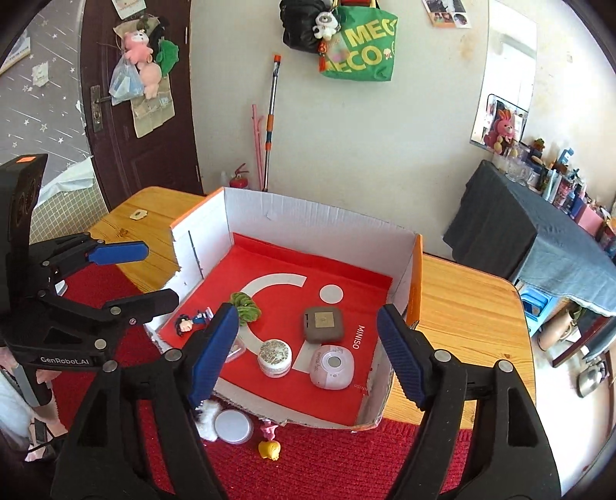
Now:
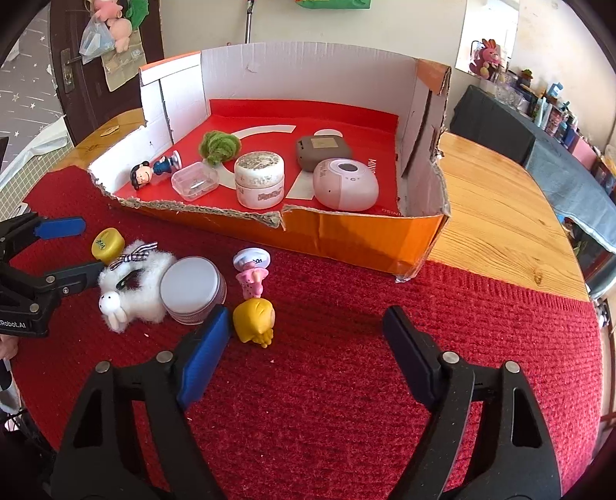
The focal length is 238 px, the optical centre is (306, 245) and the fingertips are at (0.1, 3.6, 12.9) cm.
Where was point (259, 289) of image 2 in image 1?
[273, 436]
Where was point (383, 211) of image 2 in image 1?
[354, 387]
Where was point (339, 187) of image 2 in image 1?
[324, 382]
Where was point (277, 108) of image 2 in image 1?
[292, 256]
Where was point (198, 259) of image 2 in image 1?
[236, 412]
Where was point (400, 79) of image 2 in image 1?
[398, 249]
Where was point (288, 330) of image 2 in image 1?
[286, 453]
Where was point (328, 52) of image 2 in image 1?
[338, 218]
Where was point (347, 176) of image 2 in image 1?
[331, 373]
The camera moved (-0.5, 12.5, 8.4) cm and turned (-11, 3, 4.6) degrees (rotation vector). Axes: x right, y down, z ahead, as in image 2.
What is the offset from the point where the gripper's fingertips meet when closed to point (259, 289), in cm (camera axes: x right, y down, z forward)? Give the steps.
In image 1: (273, 436)
Lens distortion: too large to triangulate
Estimated depth ≈ 11.5 cm
Right of the camera = (x - centre x) × depth / focal length = (259 - 306) × 11.5 / 238 = -2.3 cm
Down from the camera = (y - centre y) × depth / focal length = (289 - 245) × 11.5 / 238 = 2.1 cm
Offset = (right, down, depth) - fingertips = (-2.3, 2.1, 11.5) - (0.1, 3.6, 12.9) = (-2.4, -1.5, -1.4) cm
Between the fingers? maybe
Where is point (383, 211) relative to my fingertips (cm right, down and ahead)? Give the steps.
In image 1: (354, 387)
Lens distortion: too large to triangulate
Estimated depth ≈ 16.1 cm
Right of the camera ≈ 5.4 cm
Down from the camera ≈ -2.4 cm
Offset = (right, down, depth) - fingertips = (5.4, -2.4, 16.1) - (0.1, 3.6, 12.9) = (5.3, -6.0, 3.2) cm
Between the fingers? no
